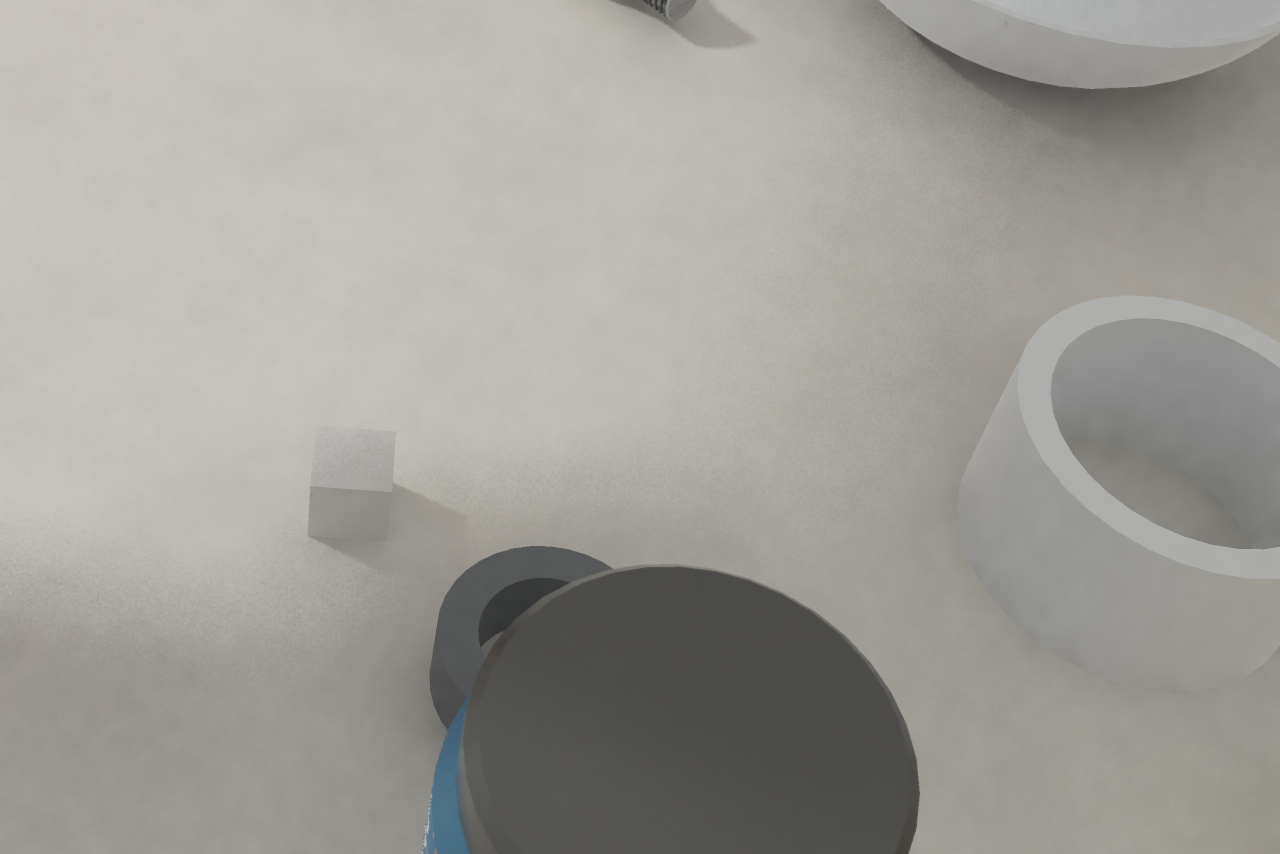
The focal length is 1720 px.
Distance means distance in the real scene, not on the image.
pixel (x=316, y=530) to pixel (x=1033, y=138) straight line: 293mm
pixel (x=968, y=69) to pixel (x=788, y=650) straight line: 383mm
pixel (x=803, y=811) to pixel (x=38, y=143) straight line: 343mm
pixel (x=38, y=143) distance from viewpoint: 491mm
pixel (x=1149, y=1) depth value: 639mm
